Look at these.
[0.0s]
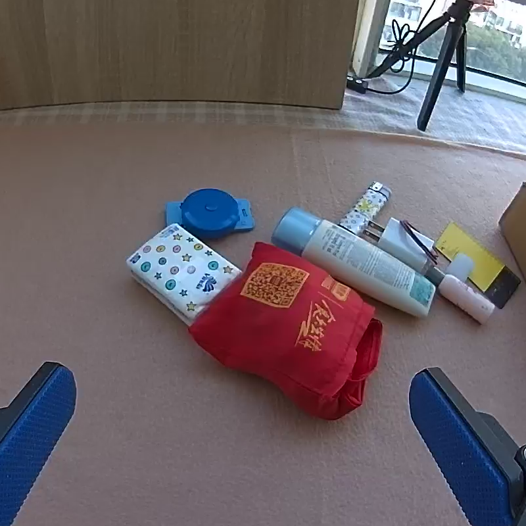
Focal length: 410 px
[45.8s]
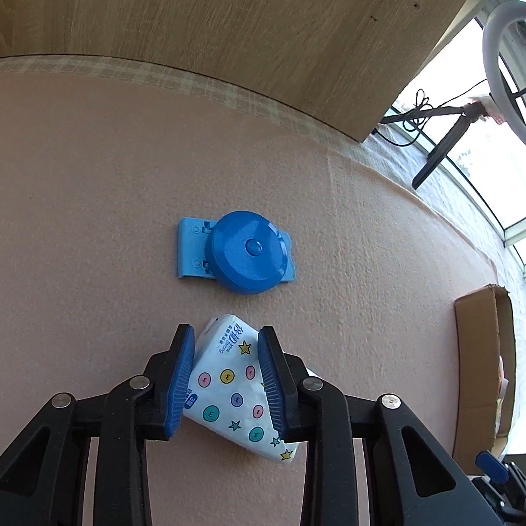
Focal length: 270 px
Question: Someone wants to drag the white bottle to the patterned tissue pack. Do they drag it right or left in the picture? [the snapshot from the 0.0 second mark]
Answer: left

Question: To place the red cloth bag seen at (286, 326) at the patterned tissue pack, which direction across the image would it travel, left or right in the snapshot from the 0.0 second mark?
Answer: left

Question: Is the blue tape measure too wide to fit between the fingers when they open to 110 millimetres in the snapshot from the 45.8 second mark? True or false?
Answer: False.

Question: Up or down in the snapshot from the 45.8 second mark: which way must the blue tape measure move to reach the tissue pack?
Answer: down

